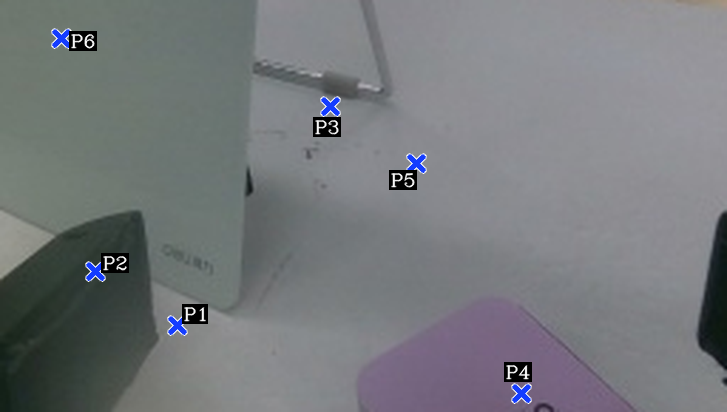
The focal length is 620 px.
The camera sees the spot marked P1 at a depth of 8.0 inches.
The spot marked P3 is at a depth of 11.9 inches.
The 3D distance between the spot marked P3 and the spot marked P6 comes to 5.0 inches.
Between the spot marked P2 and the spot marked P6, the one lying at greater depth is the spot marked P6.
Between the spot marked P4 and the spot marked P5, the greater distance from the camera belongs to the spot marked P5.
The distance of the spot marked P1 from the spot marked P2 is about 5.2 inches.
